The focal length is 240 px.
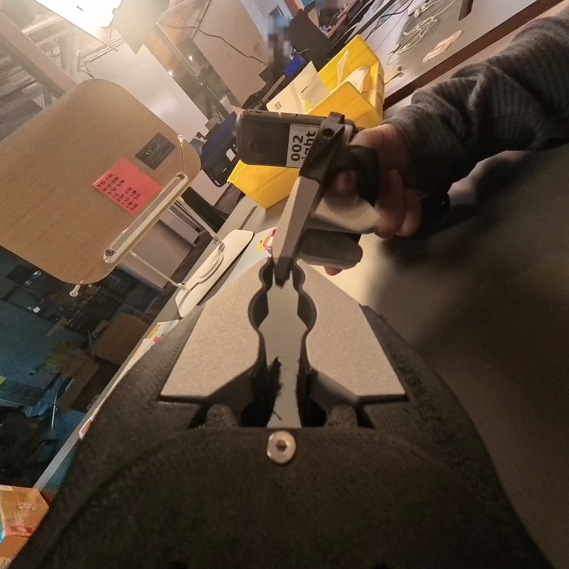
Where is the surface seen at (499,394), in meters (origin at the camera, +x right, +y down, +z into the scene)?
(0.107, 0.055, 0.119)

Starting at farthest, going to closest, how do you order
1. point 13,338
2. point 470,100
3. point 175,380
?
point 13,338 → point 470,100 → point 175,380

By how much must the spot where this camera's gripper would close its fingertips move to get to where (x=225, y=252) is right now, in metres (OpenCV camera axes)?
(-0.133, -0.058, 0.388)

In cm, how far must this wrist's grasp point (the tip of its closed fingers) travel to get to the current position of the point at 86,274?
41.8

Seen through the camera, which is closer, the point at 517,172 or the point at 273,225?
the point at 517,172

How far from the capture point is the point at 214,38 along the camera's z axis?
16.291 ft

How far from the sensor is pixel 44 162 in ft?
1.291

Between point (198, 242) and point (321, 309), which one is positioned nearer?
point (321, 309)

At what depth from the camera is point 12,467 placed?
8.514 ft

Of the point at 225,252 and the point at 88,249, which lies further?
the point at 225,252

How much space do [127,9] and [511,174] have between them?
0.985 m

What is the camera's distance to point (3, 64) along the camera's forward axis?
2181 mm

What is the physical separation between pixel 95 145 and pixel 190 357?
537mm

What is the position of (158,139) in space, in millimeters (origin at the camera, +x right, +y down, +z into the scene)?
(-245, -283, 465)

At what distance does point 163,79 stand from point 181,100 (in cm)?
42.8

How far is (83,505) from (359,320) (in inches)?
3.30

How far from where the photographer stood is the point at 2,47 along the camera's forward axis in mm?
1995

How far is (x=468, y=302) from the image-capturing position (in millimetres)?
154

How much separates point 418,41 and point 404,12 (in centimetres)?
48.1

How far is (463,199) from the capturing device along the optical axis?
0.677ft

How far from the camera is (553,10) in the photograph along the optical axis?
11.10 inches

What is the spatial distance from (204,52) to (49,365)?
6429mm

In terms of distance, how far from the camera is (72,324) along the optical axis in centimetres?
363.5

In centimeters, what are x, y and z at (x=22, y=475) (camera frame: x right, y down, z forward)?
(-289.8, 211.1, 264.2)

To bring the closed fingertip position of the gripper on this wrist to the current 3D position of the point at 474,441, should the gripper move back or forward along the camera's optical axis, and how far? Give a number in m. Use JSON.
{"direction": "back", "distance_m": 0.097}

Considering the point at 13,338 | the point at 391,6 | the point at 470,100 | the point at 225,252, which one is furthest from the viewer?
the point at 13,338

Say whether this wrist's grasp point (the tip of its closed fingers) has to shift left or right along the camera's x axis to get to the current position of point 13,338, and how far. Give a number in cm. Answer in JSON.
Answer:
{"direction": "left", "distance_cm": 376.4}
